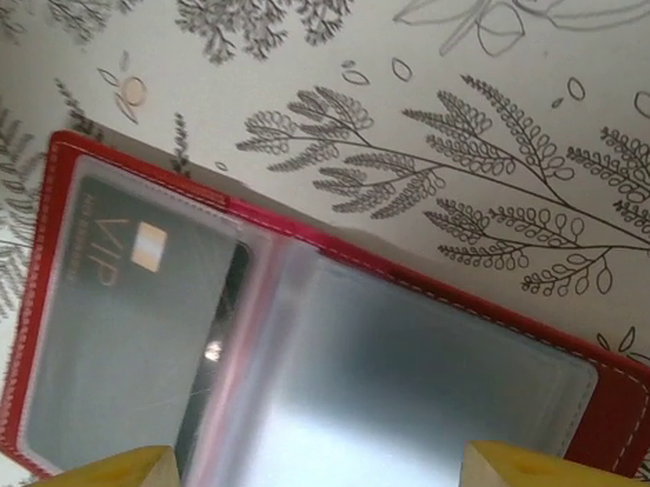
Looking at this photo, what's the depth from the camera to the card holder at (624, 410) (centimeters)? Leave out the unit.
10.4
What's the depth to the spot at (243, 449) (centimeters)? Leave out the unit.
13.8
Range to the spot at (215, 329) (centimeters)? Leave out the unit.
13.8
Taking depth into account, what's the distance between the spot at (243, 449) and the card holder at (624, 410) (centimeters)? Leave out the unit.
8.9
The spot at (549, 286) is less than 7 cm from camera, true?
no
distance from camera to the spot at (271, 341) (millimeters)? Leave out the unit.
133
